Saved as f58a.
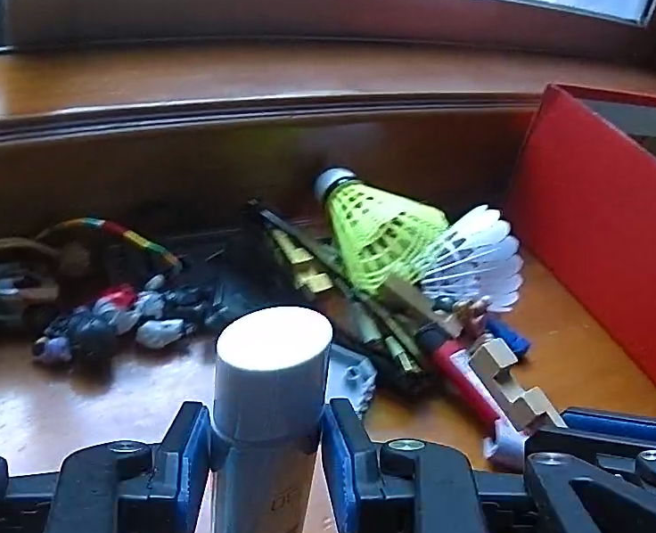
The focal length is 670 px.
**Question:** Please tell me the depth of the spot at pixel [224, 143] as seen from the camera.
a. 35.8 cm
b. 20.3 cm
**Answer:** a. 35.8 cm

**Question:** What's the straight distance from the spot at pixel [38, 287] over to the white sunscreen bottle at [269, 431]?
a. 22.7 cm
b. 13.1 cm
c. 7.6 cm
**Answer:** a. 22.7 cm

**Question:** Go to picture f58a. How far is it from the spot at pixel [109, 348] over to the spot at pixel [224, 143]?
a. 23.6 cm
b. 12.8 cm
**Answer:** b. 12.8 cm

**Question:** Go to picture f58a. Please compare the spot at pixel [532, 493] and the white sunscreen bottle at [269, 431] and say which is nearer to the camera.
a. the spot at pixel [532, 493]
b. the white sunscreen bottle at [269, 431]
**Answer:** a. the spot at pixel [532, 493]

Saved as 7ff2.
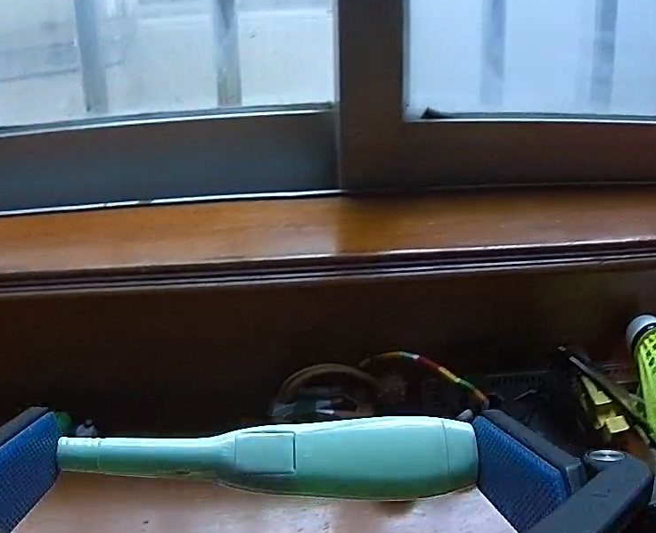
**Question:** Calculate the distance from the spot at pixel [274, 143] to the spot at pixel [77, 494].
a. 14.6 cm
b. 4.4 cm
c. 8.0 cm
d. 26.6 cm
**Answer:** d. 26.6 cm

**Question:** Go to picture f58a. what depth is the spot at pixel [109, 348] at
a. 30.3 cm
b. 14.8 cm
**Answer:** a. 30.3 cm

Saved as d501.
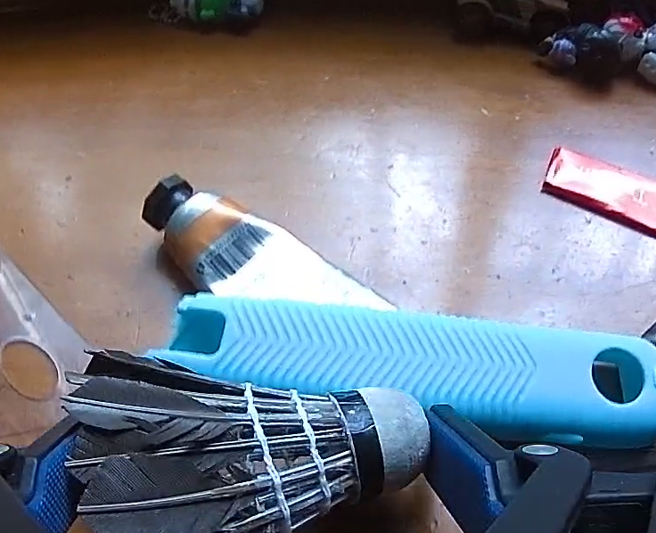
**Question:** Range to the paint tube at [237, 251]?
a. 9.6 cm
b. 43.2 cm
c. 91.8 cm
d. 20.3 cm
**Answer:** d. 20.3 cm

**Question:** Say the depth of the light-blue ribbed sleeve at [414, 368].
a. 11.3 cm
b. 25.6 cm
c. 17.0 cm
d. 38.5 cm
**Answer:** c. 17.0 cm

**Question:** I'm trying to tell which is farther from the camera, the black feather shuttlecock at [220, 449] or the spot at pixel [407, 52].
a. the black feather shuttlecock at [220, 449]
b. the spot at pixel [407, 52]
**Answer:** b. the spot at pixel [407, 52]

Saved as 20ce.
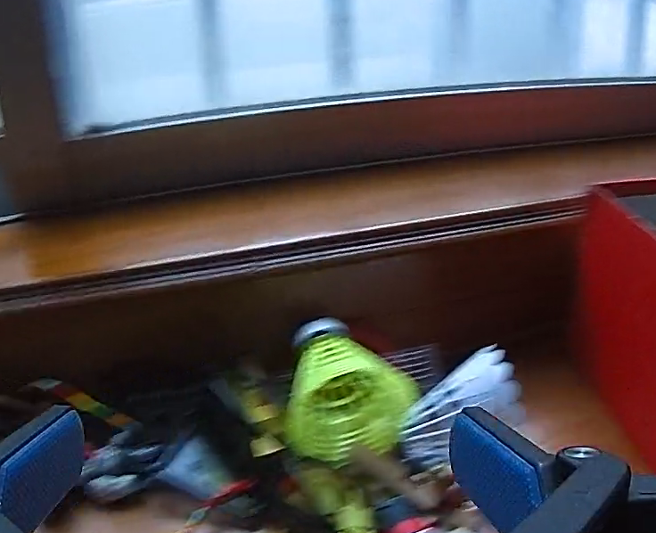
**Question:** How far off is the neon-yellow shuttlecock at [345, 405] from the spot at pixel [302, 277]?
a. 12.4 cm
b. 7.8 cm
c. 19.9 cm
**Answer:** b. 7.8 cm

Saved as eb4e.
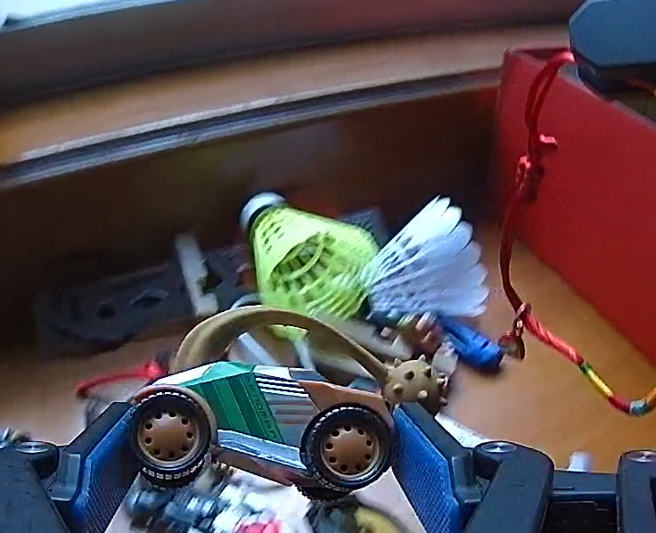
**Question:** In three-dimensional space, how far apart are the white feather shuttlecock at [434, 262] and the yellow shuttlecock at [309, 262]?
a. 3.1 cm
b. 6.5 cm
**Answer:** b. 6.5 cm

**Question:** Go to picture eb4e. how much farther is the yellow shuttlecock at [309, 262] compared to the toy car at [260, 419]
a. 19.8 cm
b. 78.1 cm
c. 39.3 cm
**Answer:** a. 19.8 cm

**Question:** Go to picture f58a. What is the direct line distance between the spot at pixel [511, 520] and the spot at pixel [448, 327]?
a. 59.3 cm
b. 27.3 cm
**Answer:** b. 27.3 cm

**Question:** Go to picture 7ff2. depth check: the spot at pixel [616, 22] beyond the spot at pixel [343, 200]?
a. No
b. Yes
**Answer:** b. Yes

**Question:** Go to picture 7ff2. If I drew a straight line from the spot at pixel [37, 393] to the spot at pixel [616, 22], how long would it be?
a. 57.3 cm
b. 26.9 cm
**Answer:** a. 57.3 cm

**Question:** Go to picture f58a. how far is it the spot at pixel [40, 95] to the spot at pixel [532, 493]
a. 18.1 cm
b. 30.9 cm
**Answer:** b. 30.9 cm

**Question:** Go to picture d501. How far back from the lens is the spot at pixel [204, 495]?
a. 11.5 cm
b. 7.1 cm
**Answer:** a. 11.5 cm

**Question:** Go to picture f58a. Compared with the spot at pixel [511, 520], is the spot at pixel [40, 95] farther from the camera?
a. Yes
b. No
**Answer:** a. Yes

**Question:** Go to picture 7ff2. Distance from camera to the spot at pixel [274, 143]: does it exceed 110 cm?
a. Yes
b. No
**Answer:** b. No

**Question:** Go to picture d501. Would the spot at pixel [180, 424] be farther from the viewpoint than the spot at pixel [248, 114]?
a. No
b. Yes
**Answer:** a. No

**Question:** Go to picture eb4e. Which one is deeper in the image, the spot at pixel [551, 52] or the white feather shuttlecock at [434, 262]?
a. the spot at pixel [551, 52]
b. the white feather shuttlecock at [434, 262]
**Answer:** a. the spot at pixel [551, 52]

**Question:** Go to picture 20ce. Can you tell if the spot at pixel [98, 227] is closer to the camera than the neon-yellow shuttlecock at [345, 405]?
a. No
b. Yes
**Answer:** a. No

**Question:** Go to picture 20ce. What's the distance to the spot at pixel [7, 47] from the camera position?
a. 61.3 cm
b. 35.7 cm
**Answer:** b. 35.7 cm

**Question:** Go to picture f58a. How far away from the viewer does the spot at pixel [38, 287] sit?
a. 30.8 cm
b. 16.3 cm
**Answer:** a. 30.8 cm

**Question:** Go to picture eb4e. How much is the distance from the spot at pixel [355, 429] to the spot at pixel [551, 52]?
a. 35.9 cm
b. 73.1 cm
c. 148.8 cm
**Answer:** a. 35.9 cm

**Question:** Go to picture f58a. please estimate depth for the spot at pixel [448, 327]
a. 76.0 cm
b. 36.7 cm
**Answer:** b. 36.7 cm

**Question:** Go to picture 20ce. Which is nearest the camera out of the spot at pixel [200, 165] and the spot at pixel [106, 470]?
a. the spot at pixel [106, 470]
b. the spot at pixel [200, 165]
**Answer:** a. the spot at pixel [106, 470]

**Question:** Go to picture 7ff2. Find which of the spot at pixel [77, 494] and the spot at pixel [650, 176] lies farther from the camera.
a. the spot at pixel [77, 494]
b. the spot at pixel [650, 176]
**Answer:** b. the spot at pixel [650, 176]

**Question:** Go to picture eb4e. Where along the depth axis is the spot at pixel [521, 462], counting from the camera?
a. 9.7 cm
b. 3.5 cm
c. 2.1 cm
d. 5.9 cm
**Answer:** a. 9.7 cm

